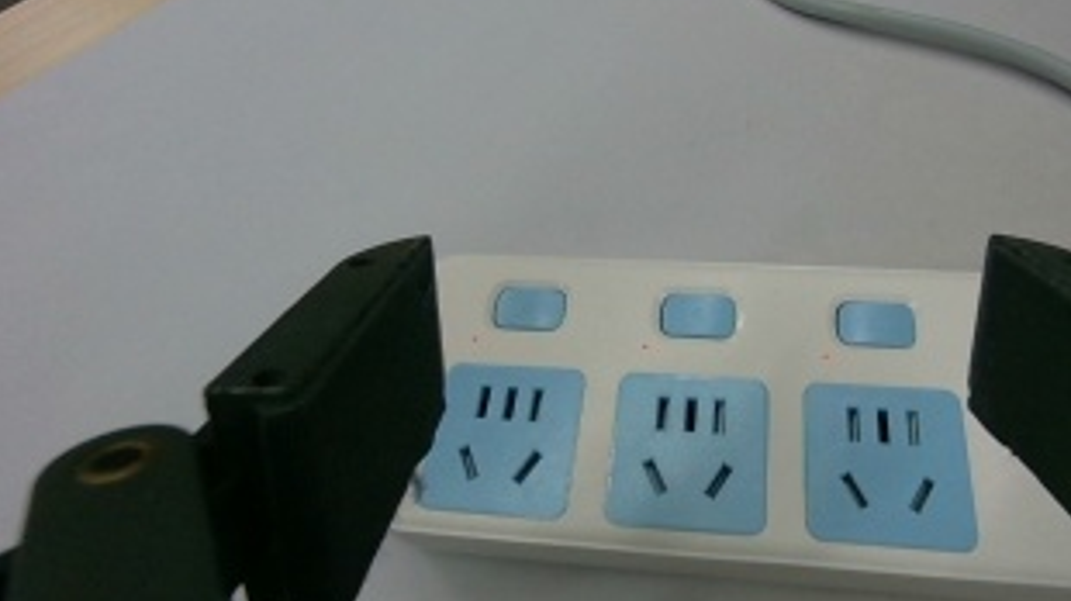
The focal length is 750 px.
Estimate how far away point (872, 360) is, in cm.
17.4
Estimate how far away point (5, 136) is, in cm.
28.3
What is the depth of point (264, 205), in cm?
25.3
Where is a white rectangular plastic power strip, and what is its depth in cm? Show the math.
Position in the image: (706, 423)
Edge pixels: (756, 577), (782, 267)
Apparent span = √((782 - 756)² + (577 - 267)²) = 311 px
True span ≈ 7.2 cm
Distance from the camera = focal length · true span / apparent span = 750 · 7.2 / 311 = 17.4 cm
